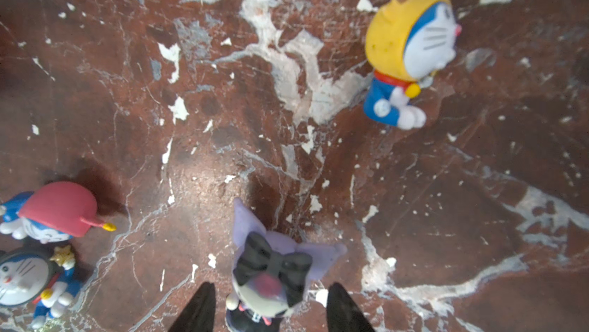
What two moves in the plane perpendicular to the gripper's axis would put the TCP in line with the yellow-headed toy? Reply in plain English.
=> 1.9 in to the right and 3.2 in up in the gripper's own frame.
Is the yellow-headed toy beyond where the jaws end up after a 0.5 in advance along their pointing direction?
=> yes
